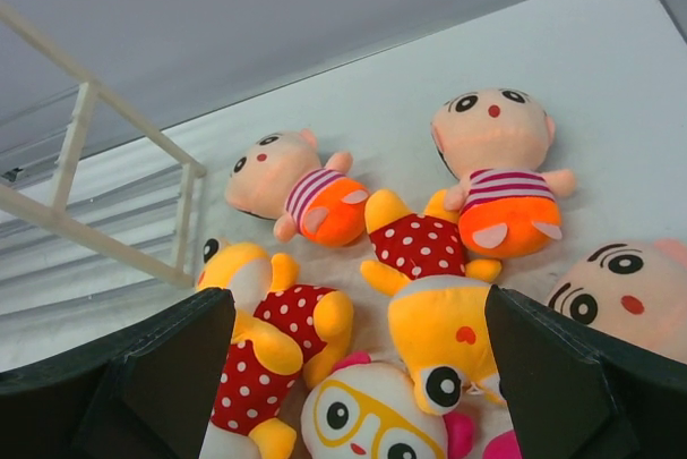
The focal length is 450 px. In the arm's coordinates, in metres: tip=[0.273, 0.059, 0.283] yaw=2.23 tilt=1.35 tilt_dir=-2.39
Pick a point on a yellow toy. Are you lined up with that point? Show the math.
Yellow toy: at (438, 292)
Spot straight below the gripper: (471, 385)
Gap right in the image ≈ -0.012 m
Gap up in the image ≈ 0.064 m
Image right, in the arm's axes = (cos(yaw), sin(yaw)) = (cos(2.23), sin(2.23)) = (-0.612, 0.790)
Image up, in the arm's axes = (-sin(yaw), cos(yaw)) = (-0.790, -0.612)
Move = gap right × image right + gap up × image up = -0.012 × (-0.612, 0.790) + 0.064 × (-0.790, -0.612) = (-0.043, -0.049) m
Target = tip + move = (0.273, 0.059) + (-0.043, -0.049) = (0.230, 0.010) m
Distance to move = √((-0.043)² + (-0.049)²) = 0.065 m
Lined up (within 0.02 m)? 0.065 ≥ 0.02, so no
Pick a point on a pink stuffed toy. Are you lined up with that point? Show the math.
Pink stuffed toy: at (380, 452)
Spot straight below the gripper: (471, 385)
Gap right in the image ≈ -0.064 m
Gap up in the image ≈ -0.047 m
Image right, in the arm's axes = (cos(yaw), sin(yaw)) = (cos(2.23), sin(2.23)) = (-0.612, 0.790)
Image up, in the arm's axes = (-sin(yaw), cos(yaw)) = (-0.790, -0.612)
Move = gap right × image right + gap up × image up = -0.064 × (-0.612, 0.790) + (-0.047) × (-0.790, -0.612) = (0.076, -0.022) m
Target = tip + move = (0.273, 0.059) + (0.076, -0.022) = (0.349, 0.037) m
Distance to move = √(0.076² + (-0.022)²) = 0.079 m
Lined up (within 0.02 m)? 0.079 ≥ 0.02, so no
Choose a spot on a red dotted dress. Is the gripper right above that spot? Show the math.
Red dotted dress: at (419, 245)
Spot straight below the gripper: (471, 385)
Gap right in the image ≈ -0.032 m
Gap up in the image ≈ 0.120 m
Image right, in the arm's axes = (cos(yaw), sin(yaw)) = (cos(2.23), sin(2.23)) = (-0.612, 0.790)
Image up, in the arm's axes = (-sin(yaw), cos(yaw)) = (-0.790, -0.612)
Move = gap right × image right + gap up × image up = -0.032 × (-0.612, 0.790) + 0.120 × (-0.790, -0.612) = (-0.075, -0.099) m
Target = tip + move = (0.273, 0.059) + (-0.075, -0.099) = (0.198, -0.040) m
Distance to move = √((-0.075)² + (-0.099)²) = 0.124 m
Lined up (within 0.02 m)? 0.124 ≥ 0.02, so no
